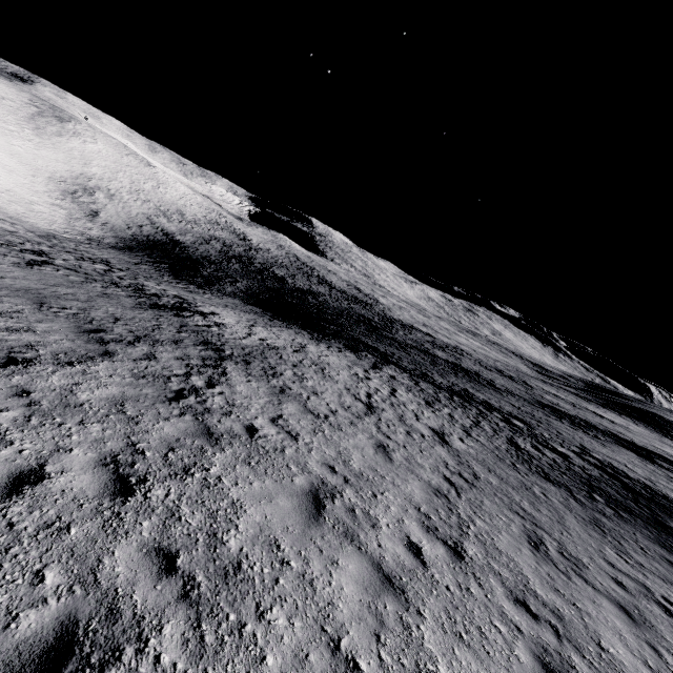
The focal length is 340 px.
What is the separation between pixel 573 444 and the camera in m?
22.0

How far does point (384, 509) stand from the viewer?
679 cm

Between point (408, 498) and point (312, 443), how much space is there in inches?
101

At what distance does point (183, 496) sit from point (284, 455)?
8.53 feet

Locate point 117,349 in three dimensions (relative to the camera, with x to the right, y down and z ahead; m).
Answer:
(-5.99, 0.36, 9.19)

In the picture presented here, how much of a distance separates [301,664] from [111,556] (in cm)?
225

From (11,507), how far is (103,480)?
0.98 meters

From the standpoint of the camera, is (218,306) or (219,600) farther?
(218,306)

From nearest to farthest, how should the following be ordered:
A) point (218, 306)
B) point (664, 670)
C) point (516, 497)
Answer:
point (664, 670), point (516, 497), point (218, 306)

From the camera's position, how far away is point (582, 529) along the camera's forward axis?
33.0ft

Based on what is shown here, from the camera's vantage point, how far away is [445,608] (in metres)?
4.91

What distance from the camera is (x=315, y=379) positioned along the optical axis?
14891 millimetres

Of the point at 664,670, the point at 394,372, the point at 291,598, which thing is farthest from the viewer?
the point at 394,372

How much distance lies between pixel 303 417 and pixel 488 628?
6.13 m

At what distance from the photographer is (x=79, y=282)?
628 inches

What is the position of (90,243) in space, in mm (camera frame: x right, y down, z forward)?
(-36963, -14010, 50656)

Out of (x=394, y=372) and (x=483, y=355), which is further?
(x=483, y=355)

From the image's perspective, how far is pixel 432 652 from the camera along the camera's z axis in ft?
13.5

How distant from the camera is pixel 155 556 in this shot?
3791 mm

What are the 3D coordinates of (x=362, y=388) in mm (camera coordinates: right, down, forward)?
(1275, 2577, 16656)

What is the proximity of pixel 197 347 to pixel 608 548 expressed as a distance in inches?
564

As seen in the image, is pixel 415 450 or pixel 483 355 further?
pixel 483 355

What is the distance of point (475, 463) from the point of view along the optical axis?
1223 centimetres
